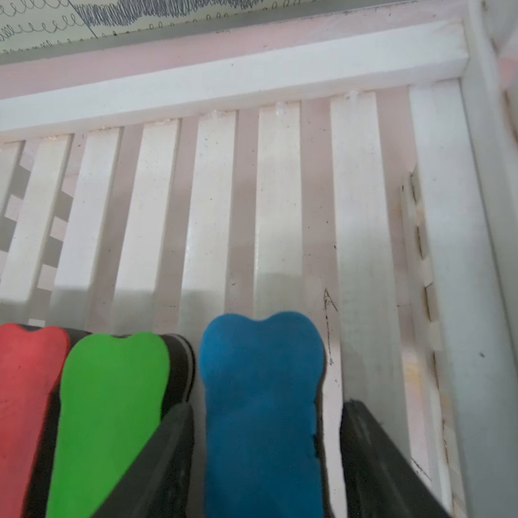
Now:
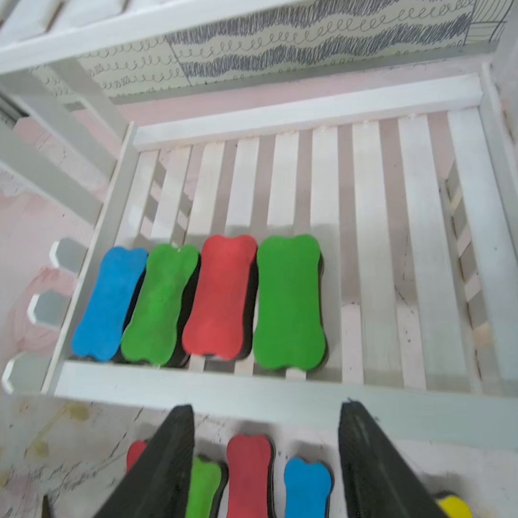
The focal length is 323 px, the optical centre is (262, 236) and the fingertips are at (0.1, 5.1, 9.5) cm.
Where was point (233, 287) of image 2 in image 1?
[16, 438]
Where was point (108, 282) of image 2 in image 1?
out of view
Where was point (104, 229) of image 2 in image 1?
out of view
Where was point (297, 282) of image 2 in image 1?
[123, 430]
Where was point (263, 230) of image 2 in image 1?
[107, 299]
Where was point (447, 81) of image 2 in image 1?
[411, 33]
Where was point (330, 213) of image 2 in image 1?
[213, 271]
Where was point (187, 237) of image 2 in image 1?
out of view
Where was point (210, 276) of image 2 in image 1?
out of view
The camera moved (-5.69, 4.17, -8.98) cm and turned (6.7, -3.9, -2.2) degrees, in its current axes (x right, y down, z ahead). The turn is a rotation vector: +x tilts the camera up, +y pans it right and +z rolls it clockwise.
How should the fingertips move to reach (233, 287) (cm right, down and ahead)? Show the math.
Match in image 1: (16, 438)
Lens distortion: small
Without the rotation = (16, 438) rotated by (-6.7, 3.9, 2.2) degrees = (23, 473)
Parallax in x = 23 − 233 = -210 px
Pixels from centre = 23 − 262 = -239 px
Depth = (focal length × move right − pixels from centre × move ahead) ÷ parallax = (323 × (-5.69) − (-239) × (-8.98)) ÷ (-210) = (-1837.87 − 2146.22) ÷ (-210) = -3984.09 ÷ (-210) = 19.0 cm
Right of the camera ≈ -1.7 cm
Down from the camera ≈ 2.8 cm
Offset = (right, down, depth) − fingertips = (-1.7, 2.8, 19.0) − (0.1, 5.1, 9.5) = (-1.8, -2.3, 9.5) cm
Between the fingers? no
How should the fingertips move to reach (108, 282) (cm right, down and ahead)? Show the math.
Match in image 1: out of view, so can't triangulate
Depth ≈ 21.9 cm
Right of the camera ≈ -10.5 cm
Down from the camera ≈ 2.9 cm
Offset = (right, down, depth) − fingertips = (-10.5, 2.9, 21.9) − (0.1, 5.1, 9.5) = (-10.6, -2.2, 12.4) cm
Between the fingers? no
